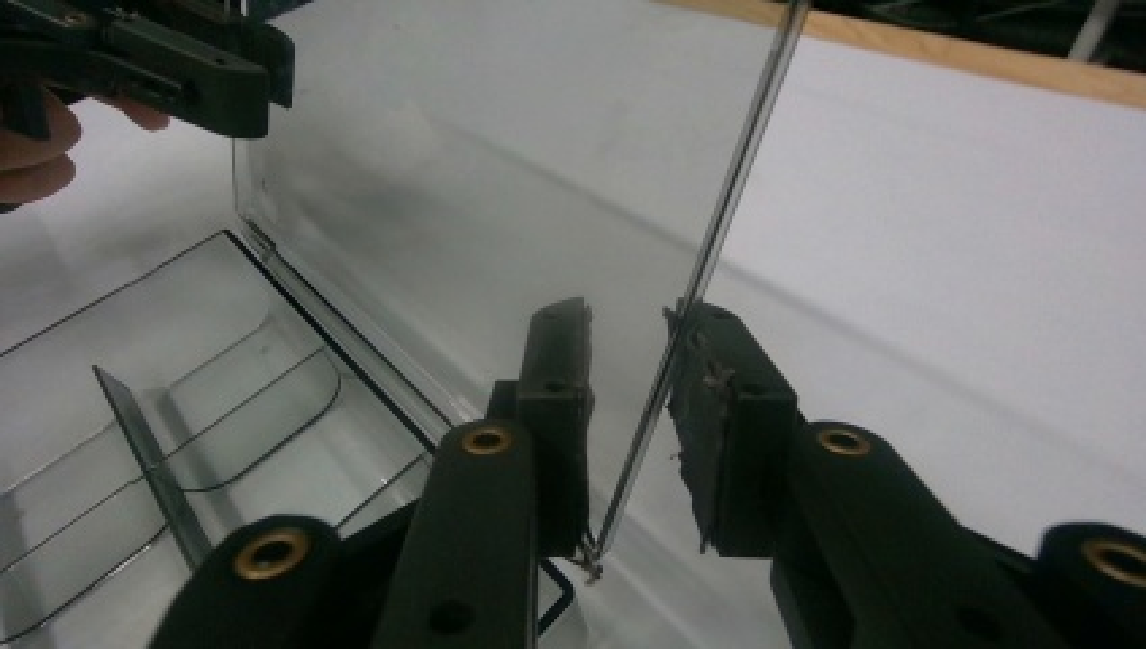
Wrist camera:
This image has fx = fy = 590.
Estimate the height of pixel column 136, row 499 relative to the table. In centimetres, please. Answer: 0.0 cm
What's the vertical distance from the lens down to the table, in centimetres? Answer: 16.3 cm
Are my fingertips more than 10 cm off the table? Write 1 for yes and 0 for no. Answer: 0
